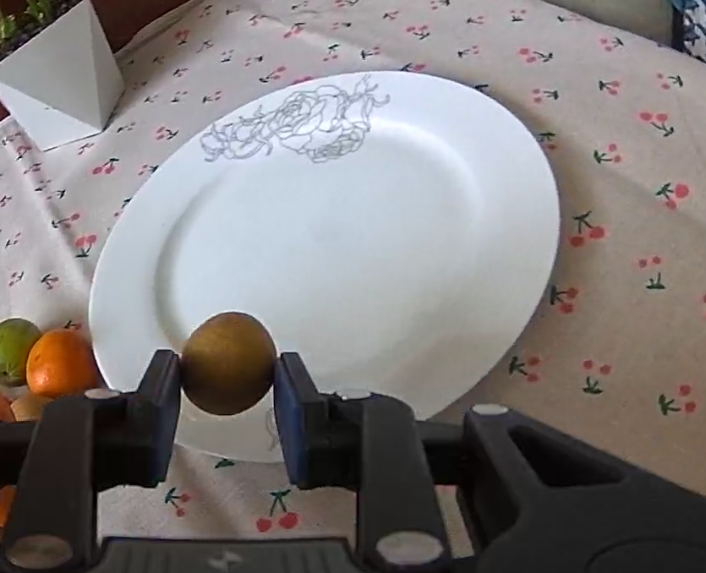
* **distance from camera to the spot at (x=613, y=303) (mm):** 217
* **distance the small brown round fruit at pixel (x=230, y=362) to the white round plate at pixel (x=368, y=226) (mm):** 140
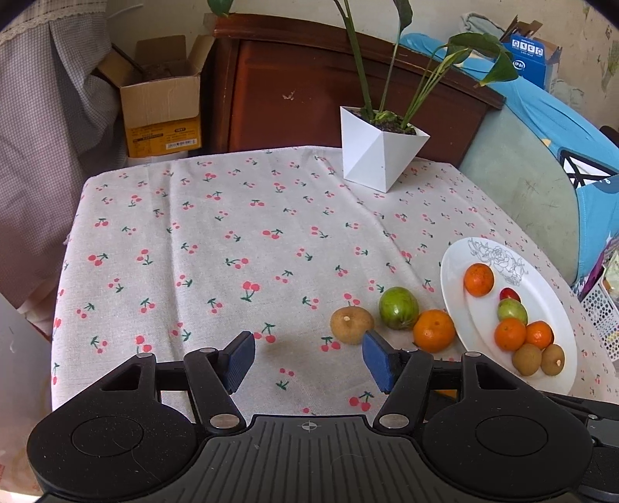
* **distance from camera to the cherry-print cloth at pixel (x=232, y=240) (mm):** 236
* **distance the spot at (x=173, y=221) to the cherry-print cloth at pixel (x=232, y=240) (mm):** 60
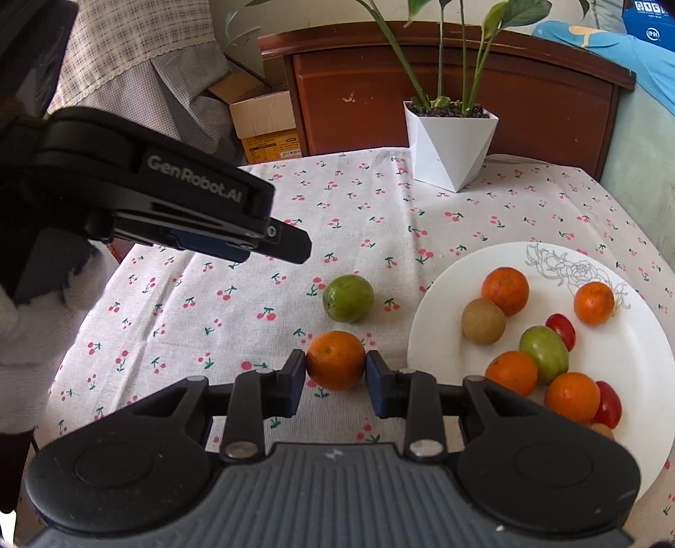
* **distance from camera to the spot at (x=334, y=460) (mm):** 54
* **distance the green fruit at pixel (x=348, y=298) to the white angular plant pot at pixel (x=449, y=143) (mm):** 195
